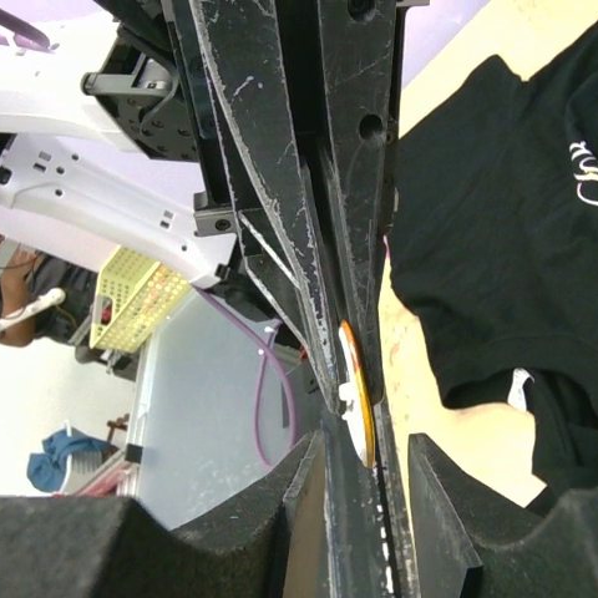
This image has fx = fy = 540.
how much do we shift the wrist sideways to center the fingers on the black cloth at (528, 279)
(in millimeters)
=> 125 right
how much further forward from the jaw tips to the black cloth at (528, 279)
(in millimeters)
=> 239
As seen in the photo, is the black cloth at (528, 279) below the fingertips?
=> no
